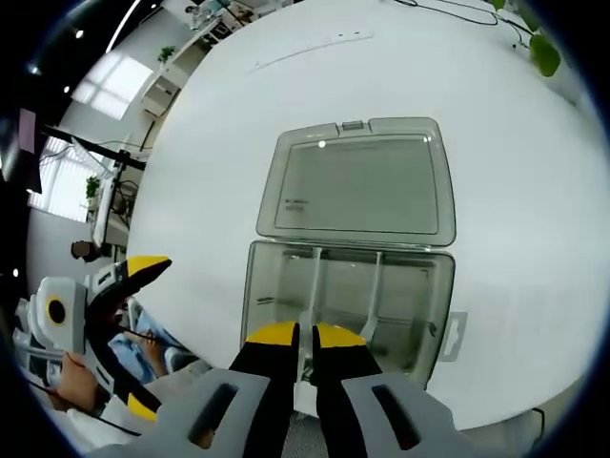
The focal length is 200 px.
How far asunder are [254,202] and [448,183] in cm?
20.7

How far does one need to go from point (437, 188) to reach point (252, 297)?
17.8 centimetres

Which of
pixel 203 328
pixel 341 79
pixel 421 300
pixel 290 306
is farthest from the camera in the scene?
pixel 203 328

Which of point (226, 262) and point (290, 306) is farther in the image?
point (226, 262)

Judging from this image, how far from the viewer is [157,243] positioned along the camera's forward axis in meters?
0.35

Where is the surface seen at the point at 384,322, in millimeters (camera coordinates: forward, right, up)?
(153, 68, -76)

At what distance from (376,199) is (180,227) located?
1.057 ft

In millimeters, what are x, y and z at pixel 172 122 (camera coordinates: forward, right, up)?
(488, -445, 370)

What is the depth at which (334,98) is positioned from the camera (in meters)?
0.22

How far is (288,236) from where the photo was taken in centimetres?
17.0

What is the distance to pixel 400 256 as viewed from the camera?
0.515ft

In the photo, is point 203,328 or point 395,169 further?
point 203,328

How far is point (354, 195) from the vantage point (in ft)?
0.53

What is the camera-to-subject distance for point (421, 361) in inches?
4.94

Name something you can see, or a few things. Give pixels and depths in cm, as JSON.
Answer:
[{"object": "tray", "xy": [429, 287], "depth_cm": 14.1}]

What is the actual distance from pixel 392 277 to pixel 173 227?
1.199 ft

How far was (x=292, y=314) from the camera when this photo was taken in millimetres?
191

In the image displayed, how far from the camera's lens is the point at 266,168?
0.791ft
